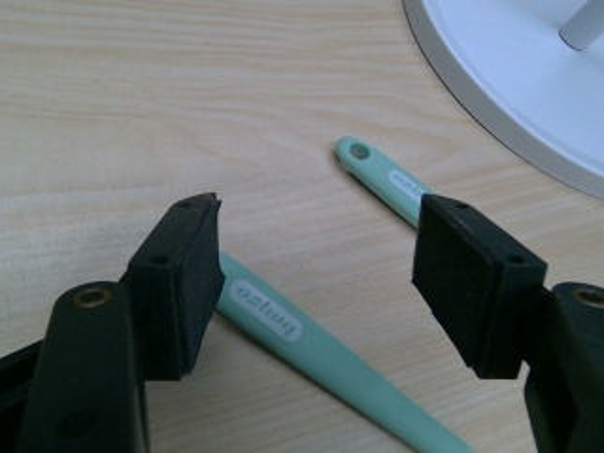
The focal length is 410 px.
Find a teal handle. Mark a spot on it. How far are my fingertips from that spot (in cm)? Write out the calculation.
Where the fingertips would meet: at (328, 233), depth ≈ 11.2 cm
Teal handle: at (251, 306), depth ≈ 11.9 cm
Ahead = object depth - fingertip depth = 11.9 - 11.2 = 0.7 cm
Right of the fingertips ≈ -2.2 cm
Down from the fingertips ≈ 2.1 cm
Straight-line distance = sqrt(ahead^2 + right^2 + down^2) = sqrt(0.7^2 + (-2.2)^2 + 2.1^2) = 3.1 cm
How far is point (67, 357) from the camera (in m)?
0.057
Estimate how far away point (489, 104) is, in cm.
18.9
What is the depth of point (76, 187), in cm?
12.5
